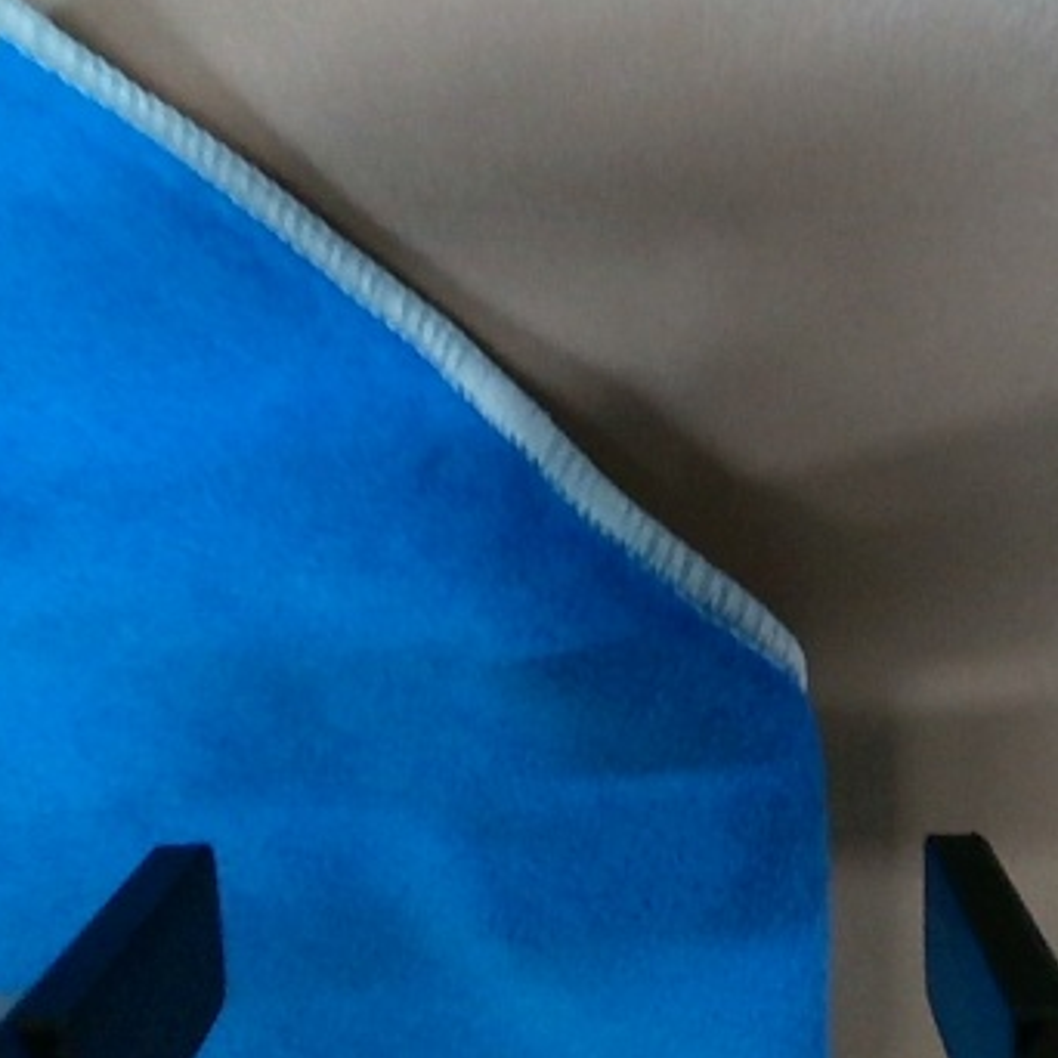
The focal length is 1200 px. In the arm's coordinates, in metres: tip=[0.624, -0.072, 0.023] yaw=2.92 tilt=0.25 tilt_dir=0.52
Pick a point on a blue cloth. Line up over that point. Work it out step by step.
Blue cloth: pixel (116, 530)
Spot straight below the gripper: (617, 754)
Offset right in the image ≈ -0.082 m
Offset up in the image ≈ 0.033 m
Image right, in the arm's axes = (cos(yaw), sin(yaw)) = (cos(2.92), sin(2.92)) = (-0.976, 0.220)
Image up, in the arm's axes = (-sin(yaw), cos(yaw)) = (-0.220, -0.976)
Move = offset right × image right + offset up × image up = -0.082 × (-0.976, 0.220) + 0.033 × (-0.220, -0.976) = (0.073, -0.050) m
Goal = tip + move = (0.624, -0.072) + (0.073, -0.050) = (0.697, -0.122) m
Length of the move = √(0.073² + (-0.050)²) = 0.088 m
Lined up already (within 0.02 m)? 0.088 ≥ 0.02, so no
